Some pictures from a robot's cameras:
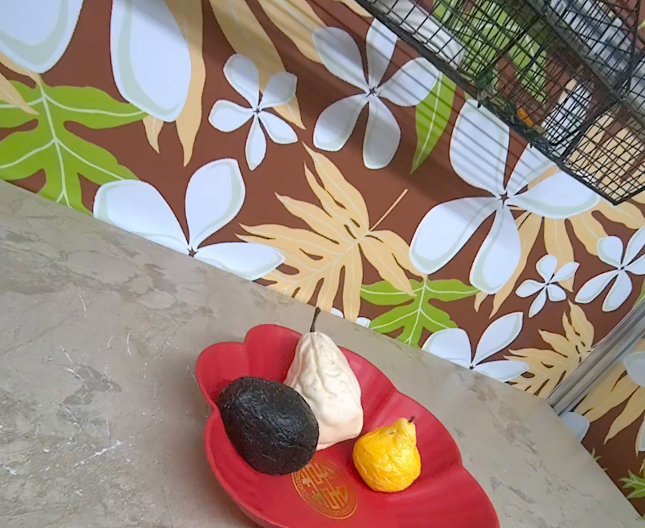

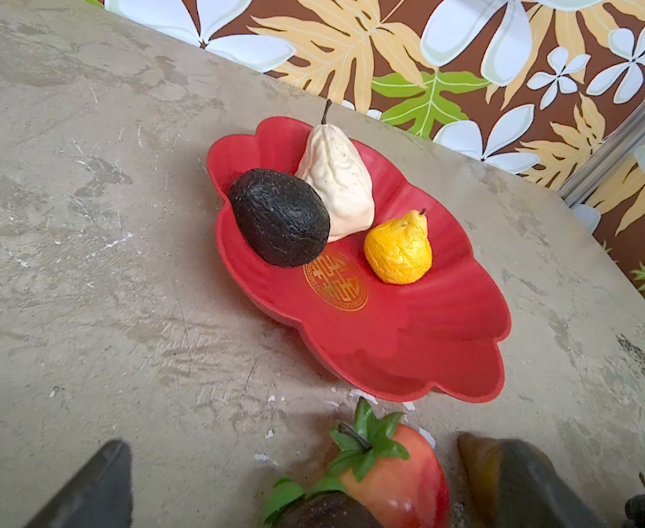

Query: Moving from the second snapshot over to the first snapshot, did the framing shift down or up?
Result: up
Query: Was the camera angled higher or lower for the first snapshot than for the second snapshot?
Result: higher
